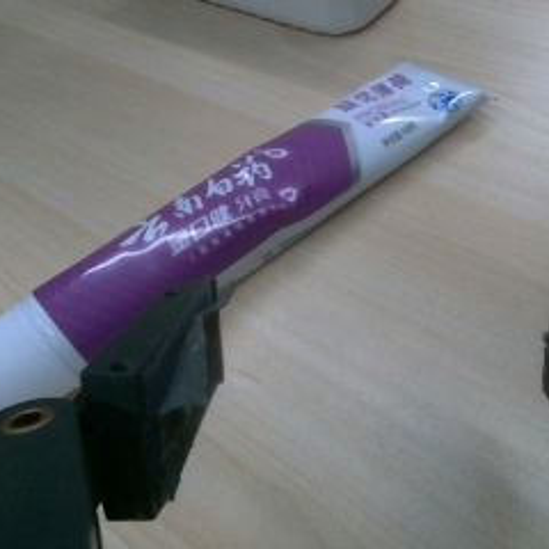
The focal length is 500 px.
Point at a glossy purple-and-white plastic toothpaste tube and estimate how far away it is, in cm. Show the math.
Position in the image: (236, 220)
Endpoints: (193, 188), (248, 272)
Size in pixels = sqrt((248 - 193)^2 + (272 - 188)^2) = 100 px
Physical size: about 3.1 cm
Distance = focal length * physical size / size in pixels = 500 * 3.1 / 100 = 15.5 cm
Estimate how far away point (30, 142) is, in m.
0.218
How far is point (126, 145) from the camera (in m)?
0.213
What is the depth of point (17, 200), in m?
0.199
